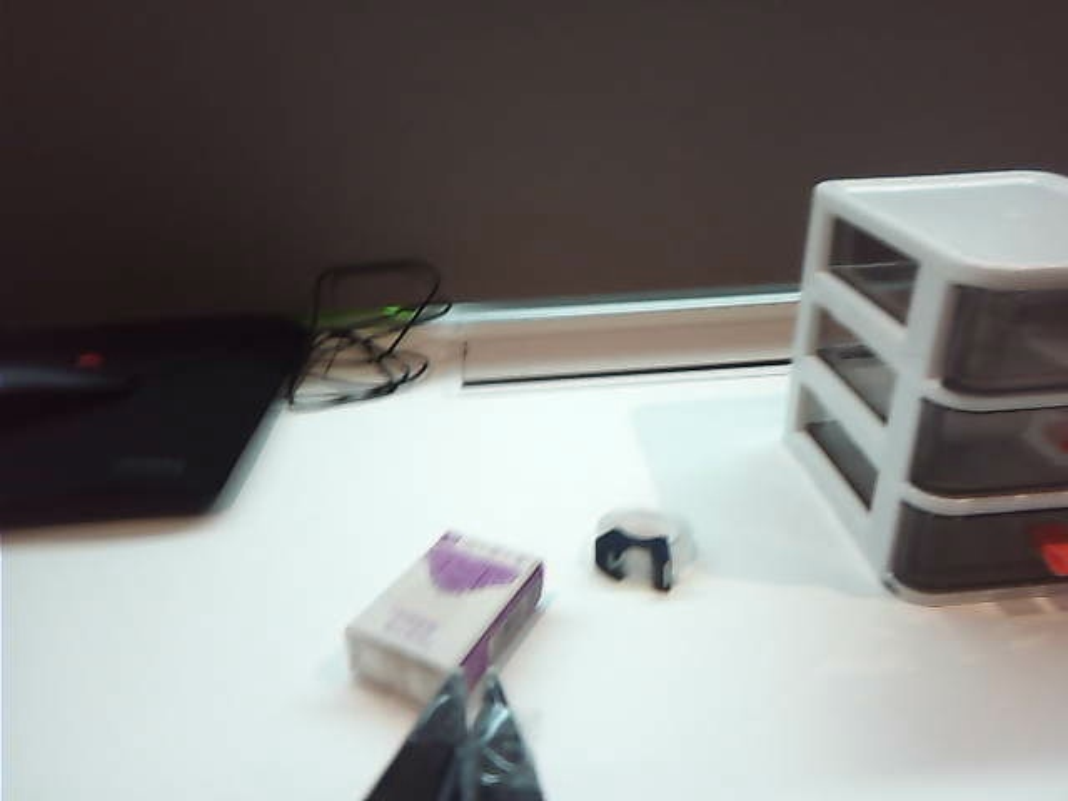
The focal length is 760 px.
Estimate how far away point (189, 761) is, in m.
0.289
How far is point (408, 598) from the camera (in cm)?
32.2
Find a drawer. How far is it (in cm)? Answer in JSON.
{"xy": [868, 334], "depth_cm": 35.4}
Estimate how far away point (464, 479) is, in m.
0.459
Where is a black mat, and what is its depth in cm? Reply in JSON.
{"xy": [117, 419], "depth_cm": 49.8}
